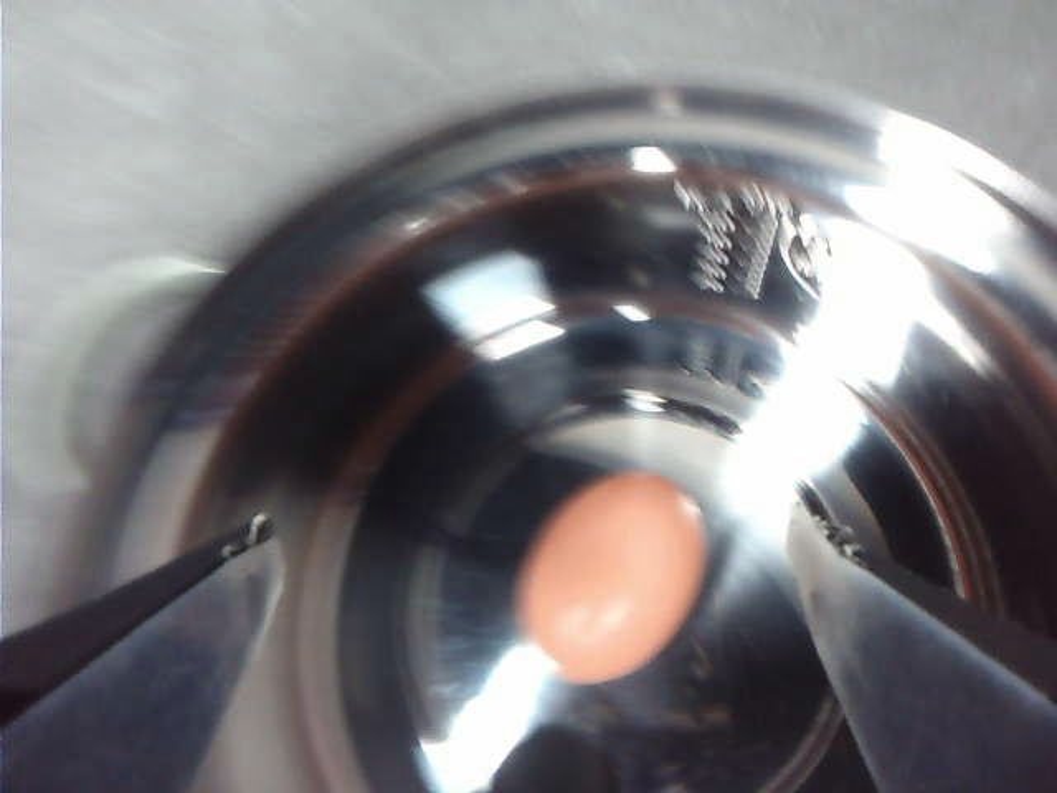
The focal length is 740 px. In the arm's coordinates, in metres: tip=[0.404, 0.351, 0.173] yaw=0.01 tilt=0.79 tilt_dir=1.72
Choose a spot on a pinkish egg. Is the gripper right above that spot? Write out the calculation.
Pinkish egg: at (611, 575)
Where the gripper would land: (569, 590)
Error right in the image ≈ 0.011 m
Error up in the image ≈ 0.003 m
Image right, in the arm's axes = (cos(yaw), sin(yaw)) = (cos(0.01), sin(0.01)) = (1.000, 0.010)
Image up, in the arm's axes = (-sin(yaw), cos(yaw)) = (-0.010, 1.000)
Move = error right × image right + error up × image up = 0.011 × (1.000, 0.010) + 0.003 × (-0.010, 1.000) = (0.011, 0.003) m
Target = tip + move = (0.404, 0.351) + (0.011, 0.003) = (0.415, 0.354) m
Distance to move = √(0.011² + 0.003²) = 0.011 m
Lined up (within 0.02 m)? 0.011 < 0.02, so yes
